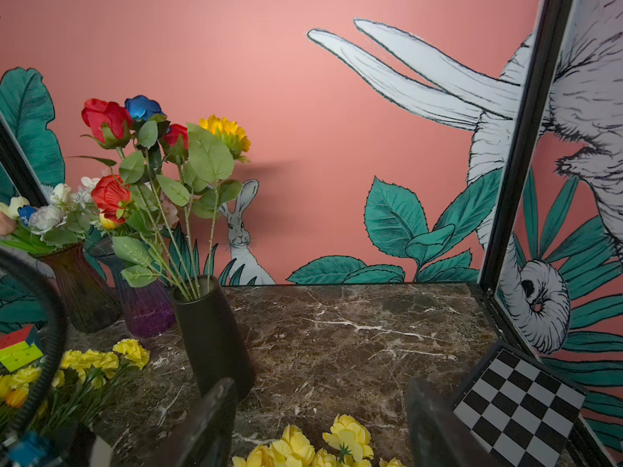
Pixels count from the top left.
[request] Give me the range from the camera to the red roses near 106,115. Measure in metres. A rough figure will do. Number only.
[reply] 0.37
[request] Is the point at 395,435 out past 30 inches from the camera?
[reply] nope
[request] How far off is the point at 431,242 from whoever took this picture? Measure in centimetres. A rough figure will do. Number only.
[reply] 68
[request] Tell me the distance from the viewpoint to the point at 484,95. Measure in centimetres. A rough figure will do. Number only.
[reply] 53
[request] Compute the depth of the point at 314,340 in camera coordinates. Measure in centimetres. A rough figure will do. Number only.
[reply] 56
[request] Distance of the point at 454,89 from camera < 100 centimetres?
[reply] yep
